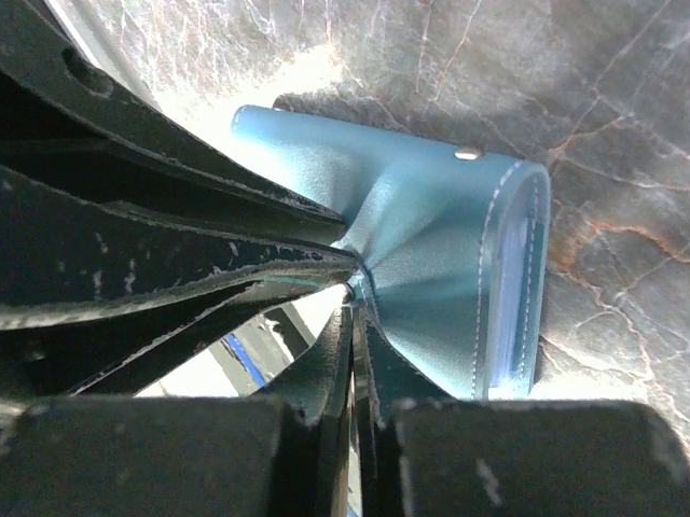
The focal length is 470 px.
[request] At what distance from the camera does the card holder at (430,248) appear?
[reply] 11 cm
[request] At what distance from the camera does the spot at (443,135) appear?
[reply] 12 cm
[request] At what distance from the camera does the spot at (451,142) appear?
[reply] 12 cm
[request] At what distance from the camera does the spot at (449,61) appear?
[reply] 11 cm
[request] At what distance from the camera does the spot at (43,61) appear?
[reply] 7 cm
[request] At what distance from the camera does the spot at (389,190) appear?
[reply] 12 cm
